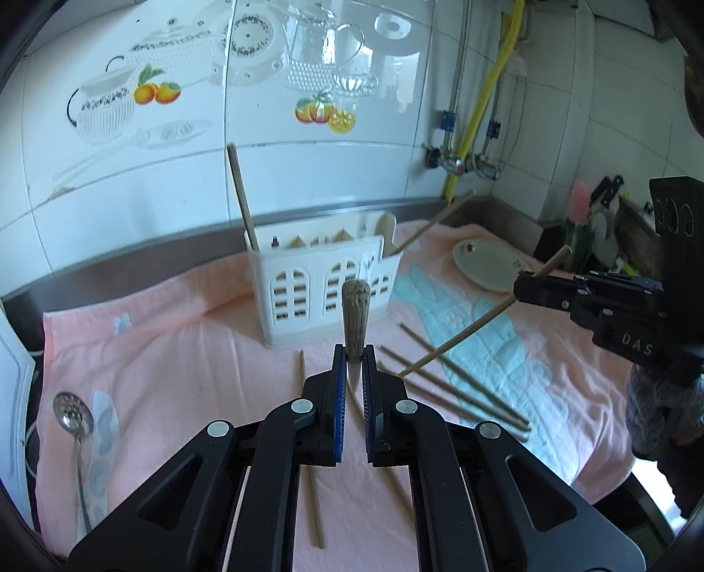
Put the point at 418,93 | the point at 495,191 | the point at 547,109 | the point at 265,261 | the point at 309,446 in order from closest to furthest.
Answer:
the point at 309,446 → the point at 265,261 → the point at 418,93 → the point at 547,109 → the point at 495,191

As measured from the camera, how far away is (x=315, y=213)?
41.2 centimetres

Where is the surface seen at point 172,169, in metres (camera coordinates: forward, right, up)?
(0.272, -0.239, 0.151)

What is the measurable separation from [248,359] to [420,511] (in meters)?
0.307

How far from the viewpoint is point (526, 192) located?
564 mm

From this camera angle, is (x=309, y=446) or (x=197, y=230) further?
(x=197, y=230)

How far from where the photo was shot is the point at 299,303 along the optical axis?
306 mm

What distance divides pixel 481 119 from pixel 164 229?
0.606 m

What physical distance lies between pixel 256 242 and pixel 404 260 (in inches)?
13.75

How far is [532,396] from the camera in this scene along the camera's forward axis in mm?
299

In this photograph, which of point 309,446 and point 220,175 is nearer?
point 309,446

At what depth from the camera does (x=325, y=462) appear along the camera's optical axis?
6.6 centimetres

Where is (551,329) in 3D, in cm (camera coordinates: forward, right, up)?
(40.2, 36.5, -8.4)

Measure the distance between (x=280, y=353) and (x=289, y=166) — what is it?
263 mm

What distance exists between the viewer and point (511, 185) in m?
0.597

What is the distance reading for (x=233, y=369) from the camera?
11.61 inches

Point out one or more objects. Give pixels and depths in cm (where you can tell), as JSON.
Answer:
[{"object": "pink towel", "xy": [166, 352], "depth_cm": 28.8}, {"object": "white utensil holder", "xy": [316, 294], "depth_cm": 30.8}, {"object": "slotted spoon", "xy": [75, 423]}, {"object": "loose chopsticks", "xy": [448, 386], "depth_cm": 30.9}]

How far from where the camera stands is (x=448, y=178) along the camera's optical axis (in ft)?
1.773
